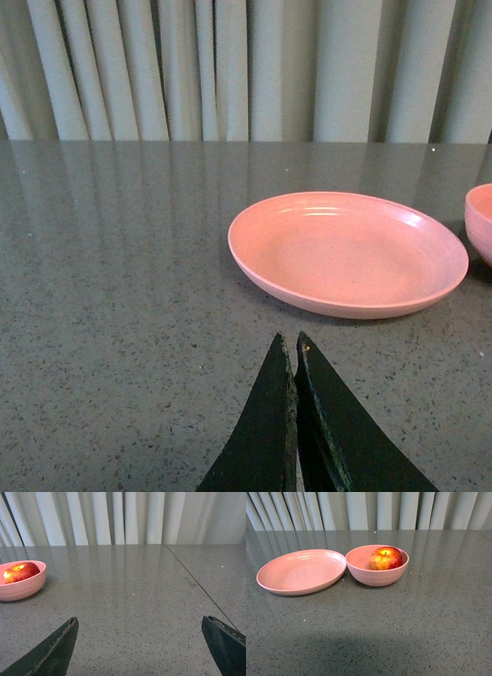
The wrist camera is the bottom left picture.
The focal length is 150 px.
the apple @ (x=21, y=572) fingertip range (mm):
328
